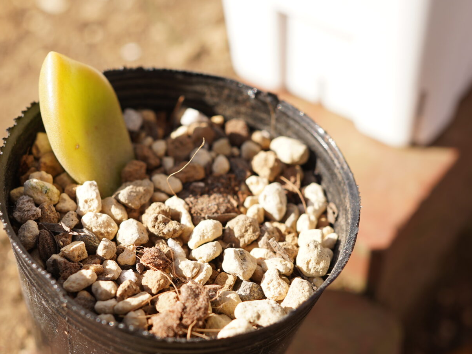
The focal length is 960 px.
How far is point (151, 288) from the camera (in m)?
0.187
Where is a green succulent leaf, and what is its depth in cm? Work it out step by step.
Pixel: (84, 122)
Opposite edges: (53, 53), (113, 191)
Apparent span = √((113 − 53)² + (191 − 53)²) = 150 px
True span ≈ 3.0 cm
Depth = focal length × true span / apparent span = 960 × 3.0 / 150 = 19.2 cm
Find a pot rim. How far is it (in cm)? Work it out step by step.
Pixel: (194, 341)
Opposite edges: (10, 245), (360, 200)
Apparent span = √((360 − 10)² + (245 − 200)²) = 353 px
True span ≈ 6.5 cm
Depth = focal length × true span / apparent span = 960 × 6.5 / 353 = 17.7 cm
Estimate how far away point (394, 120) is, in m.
0.256
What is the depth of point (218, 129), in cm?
21.6
